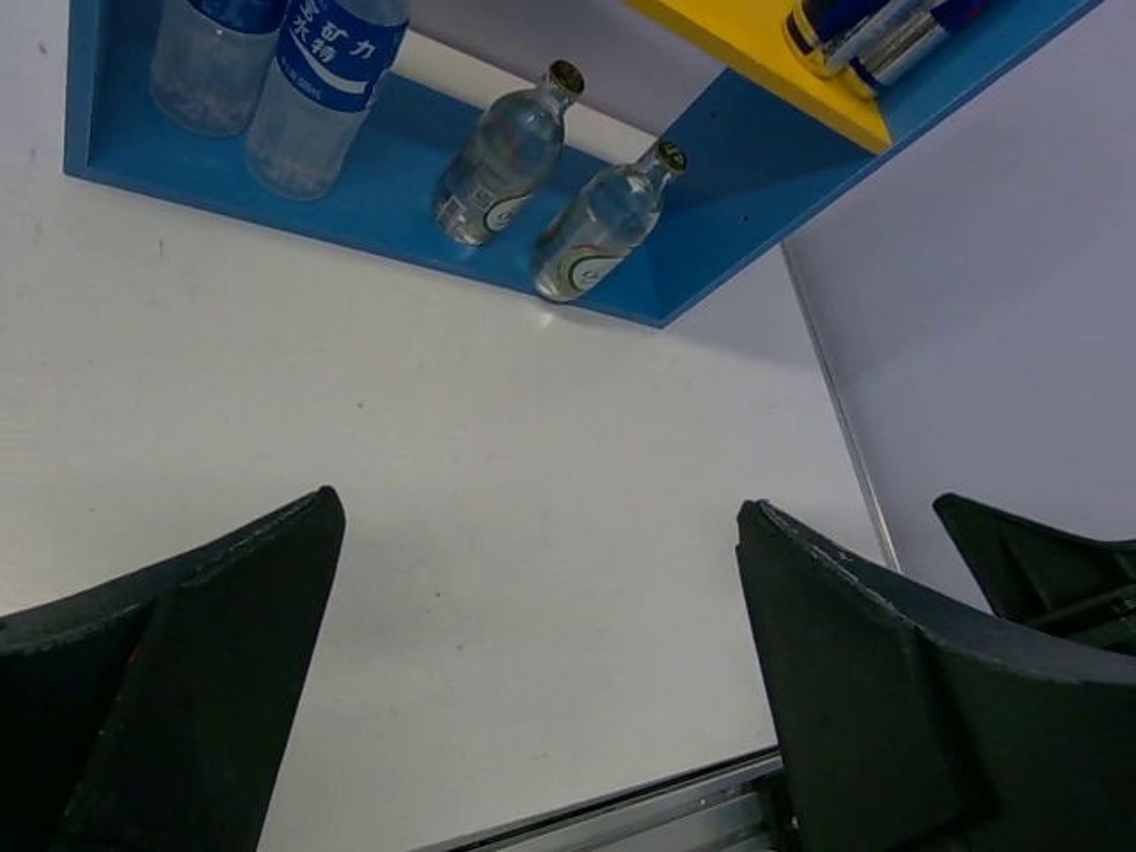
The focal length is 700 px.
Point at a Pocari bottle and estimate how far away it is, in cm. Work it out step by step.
Pixel: (215, 43)
Edges: (156, 49), (264, 71)
Size in the image = sqrt((264 - 156)^2 + (71 - 49)^2) = 110 px
True size ≈ 7.0 cm
Depth = focal length * true size / size in the image = 700 * 7.0 / 110 = 44.5 cm
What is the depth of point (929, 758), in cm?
7.1
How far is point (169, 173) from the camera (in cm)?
45.5
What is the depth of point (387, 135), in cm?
58.4
